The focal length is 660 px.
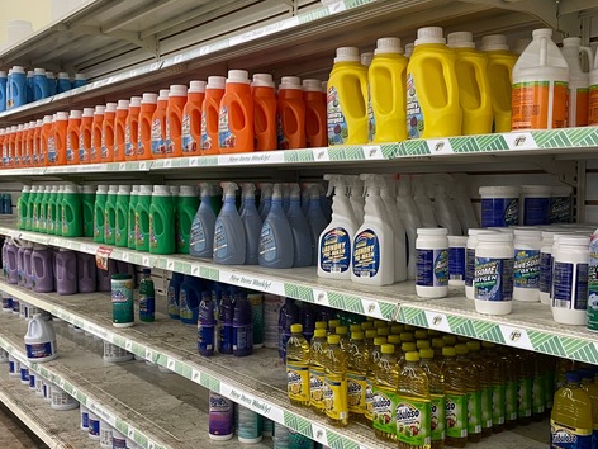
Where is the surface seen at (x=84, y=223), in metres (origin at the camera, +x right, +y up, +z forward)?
(-1.17, 0.00, 3.57)

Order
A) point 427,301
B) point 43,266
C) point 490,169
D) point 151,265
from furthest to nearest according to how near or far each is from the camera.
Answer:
point 43,266
point 151,265
point 490,169
point 427,301

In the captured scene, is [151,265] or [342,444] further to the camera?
[151,265]

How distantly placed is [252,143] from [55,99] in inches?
64.8

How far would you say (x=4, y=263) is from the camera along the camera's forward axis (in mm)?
4518

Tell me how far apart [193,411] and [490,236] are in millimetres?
1854

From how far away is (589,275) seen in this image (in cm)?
123

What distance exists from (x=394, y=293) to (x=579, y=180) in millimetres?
659

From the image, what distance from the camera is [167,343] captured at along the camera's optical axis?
110 inches

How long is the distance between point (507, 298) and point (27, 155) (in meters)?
3.34

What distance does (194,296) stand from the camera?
3110 mm

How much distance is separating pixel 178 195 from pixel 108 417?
103 centimetres

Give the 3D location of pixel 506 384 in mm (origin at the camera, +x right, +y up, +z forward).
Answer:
(552, -427, 1770)

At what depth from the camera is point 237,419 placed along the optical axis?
2597mm

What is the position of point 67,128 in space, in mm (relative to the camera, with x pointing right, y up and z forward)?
(-1215, 503, 3430)

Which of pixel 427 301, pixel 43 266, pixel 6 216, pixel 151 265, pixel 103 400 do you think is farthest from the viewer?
pixel 6 216

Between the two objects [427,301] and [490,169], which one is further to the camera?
[490,169]

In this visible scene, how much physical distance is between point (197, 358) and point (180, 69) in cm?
114

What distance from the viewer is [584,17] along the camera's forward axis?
1784 millimetres

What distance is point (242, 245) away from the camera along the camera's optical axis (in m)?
2.35

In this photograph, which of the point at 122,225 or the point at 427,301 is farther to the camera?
the point at 122,225

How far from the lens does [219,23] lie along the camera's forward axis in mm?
3311

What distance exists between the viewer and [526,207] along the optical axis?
5.79 feet
